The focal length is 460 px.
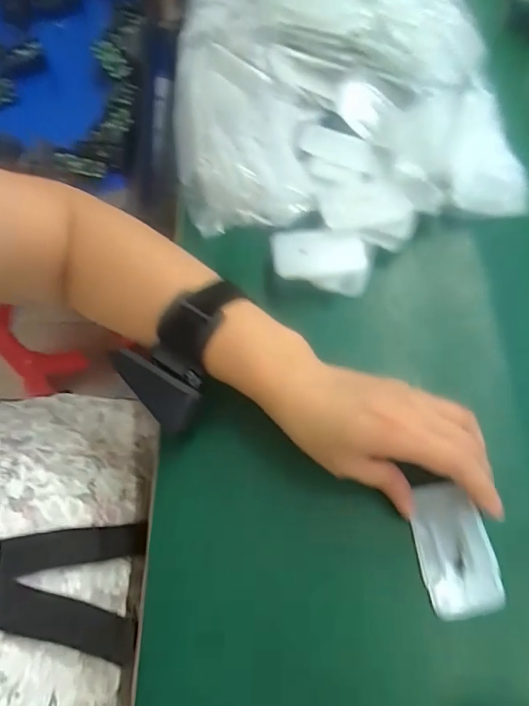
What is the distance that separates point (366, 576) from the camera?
0.41 metres

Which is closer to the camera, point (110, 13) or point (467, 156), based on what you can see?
point (467, 156)

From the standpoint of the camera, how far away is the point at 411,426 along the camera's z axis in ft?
0.81

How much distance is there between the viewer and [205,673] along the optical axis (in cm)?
39.4

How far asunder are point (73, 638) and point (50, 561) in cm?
4.6

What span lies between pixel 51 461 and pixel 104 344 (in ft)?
2.66

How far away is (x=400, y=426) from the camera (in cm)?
24.8

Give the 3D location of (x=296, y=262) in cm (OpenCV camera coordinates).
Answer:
(2.6, -6.9, 34.4)

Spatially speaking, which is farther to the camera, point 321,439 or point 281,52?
point 281,52

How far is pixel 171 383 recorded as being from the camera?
0.960 feet

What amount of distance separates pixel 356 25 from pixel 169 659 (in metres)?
0.56

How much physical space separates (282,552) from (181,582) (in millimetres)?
95

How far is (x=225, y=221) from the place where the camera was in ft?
1.21

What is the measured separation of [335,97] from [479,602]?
1.307 feet

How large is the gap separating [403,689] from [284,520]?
16.0 centimetres

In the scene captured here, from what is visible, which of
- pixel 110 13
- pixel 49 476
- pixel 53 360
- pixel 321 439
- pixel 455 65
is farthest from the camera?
pixel 53 360

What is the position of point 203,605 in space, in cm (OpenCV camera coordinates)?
(-5.3, 22.6, 42.0)

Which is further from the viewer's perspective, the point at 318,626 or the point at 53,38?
the point at 53,38

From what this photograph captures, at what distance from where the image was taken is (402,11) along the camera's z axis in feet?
1.22

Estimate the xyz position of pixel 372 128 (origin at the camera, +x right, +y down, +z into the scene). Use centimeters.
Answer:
(9.7, -19.9, 39.2)

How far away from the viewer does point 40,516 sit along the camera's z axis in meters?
0.31

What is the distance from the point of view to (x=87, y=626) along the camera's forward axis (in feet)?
0.92

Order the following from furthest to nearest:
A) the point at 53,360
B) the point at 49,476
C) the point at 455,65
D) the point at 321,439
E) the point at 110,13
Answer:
the point at 53,360 → the point at 110,13 → the point at 455,65 → the point at 49,476 → the point at 321,439
